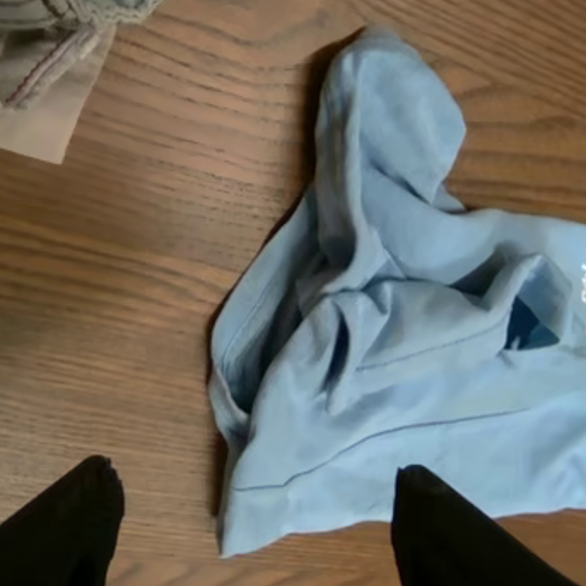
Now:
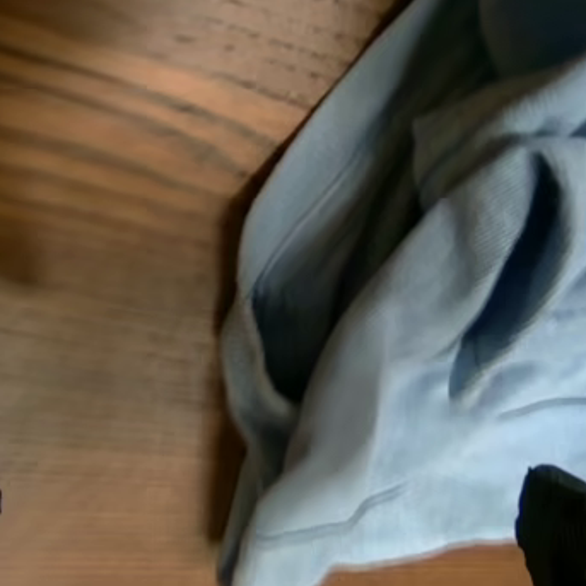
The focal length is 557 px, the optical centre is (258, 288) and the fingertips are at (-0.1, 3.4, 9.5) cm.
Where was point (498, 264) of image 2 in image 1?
[331, 345]
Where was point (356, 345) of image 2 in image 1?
[274, 388]
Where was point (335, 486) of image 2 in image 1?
[274, 467]
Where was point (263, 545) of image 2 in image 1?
[237, 494]
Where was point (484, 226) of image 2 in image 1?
[322, 329]
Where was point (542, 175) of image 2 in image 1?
[338, 309]
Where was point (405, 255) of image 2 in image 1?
[292, 341]
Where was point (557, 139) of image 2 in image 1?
[348, 293]
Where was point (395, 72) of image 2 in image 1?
[279, 258]
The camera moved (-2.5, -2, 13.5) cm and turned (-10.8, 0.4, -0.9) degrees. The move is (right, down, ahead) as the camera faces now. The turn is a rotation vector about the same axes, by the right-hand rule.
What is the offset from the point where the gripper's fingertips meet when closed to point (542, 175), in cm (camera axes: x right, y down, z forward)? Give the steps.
In image 1: (338, 309)
Lens distortion: small
Corrected for the turn = (338, 309) rotated by (10.8, -0.4, 0.9) degrees = (335, 205)
Shift in x = 335 - 542 = -207 px
Pixels from centre = 335 - 258 = 77 px
Depth = (focal length · move right - pixels from centre · move ahead) / shift = (557 · (-2.5) - 77 · 13.5) / (-207) = (-1392.5 - 1039.5) / (-207) = -2432 / (-207) = 11.7 cm
Right of the camera = (x - centre x) · depth / focal length = (542 - 258) · 11.7 / 557 = 6.0 cm
Down from the camera = (y - centre y) · depth / focal length = (175 - 288) · 11.7 / 557 = -2.4 cm
Offset = (right, down, depth) - fingertips = (6.0, -2.4, 11.7) - (-0.1, 3.4, 9.5) = (6.1, -5.8, 2.2) cm
Between the fingers? no
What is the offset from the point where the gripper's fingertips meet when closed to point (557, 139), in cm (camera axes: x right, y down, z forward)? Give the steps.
In image 1: (348, 293)
Lens distortion: small
Corrected for the turn = (348, 293) rotated by (10.8, -0.4, 0.9) degrees = (346, 188)
Shift in x = 346 - 557 = -211 px
Pixels from centre = 346 - 258 = 88 px
Depth = (focal length · move right - pixels from centre · move ahead) / shift = (557 · (-2.5) - 88 · 13.5) / (-211) = (-1392.5 - 1188) / (-211) = -2580.5 / (-211) = 12.2 cm
Right of the camera = (x - centre x) · depth / focal length = (557 - 258) · 12.2 / 557 = 6.5 cm
Down from the camera = (y - centre y) · depth / focal length = (139 - 288) · 12.2 / 557 = -3.3 cm
Offset = (right, down, depth) - fingertips = (6.5, -3.3, 12.2) - (-0.1, 3.4, 9.5) = (6.6, -6.7, 2.7) cm
Between the fingers? no
